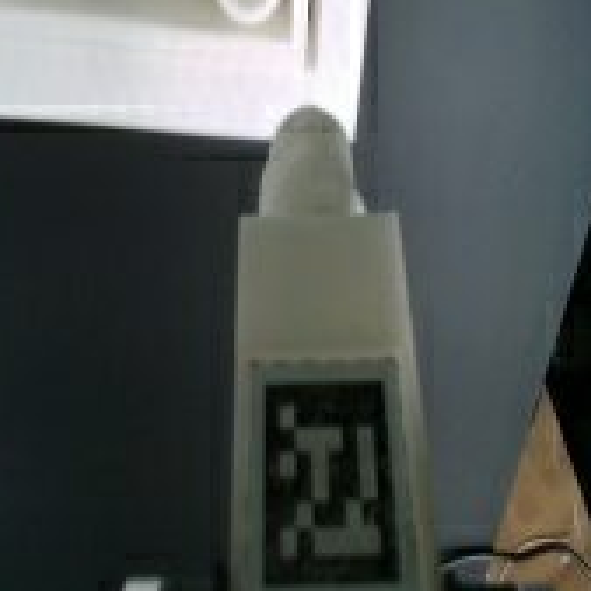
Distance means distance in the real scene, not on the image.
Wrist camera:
The distance separating point x=169, y=442 and point x=365, y=176 is roughly 15.8 cm.
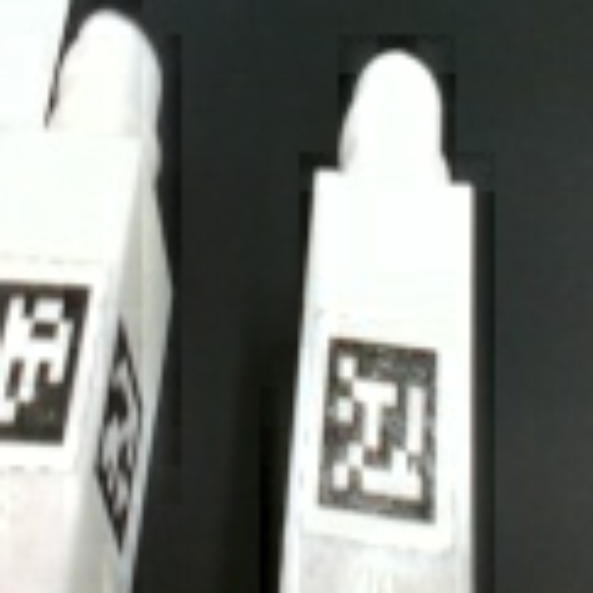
The distance separating point x=218, y=56 and point x=507, y=423 is roughly 9.3 cm.
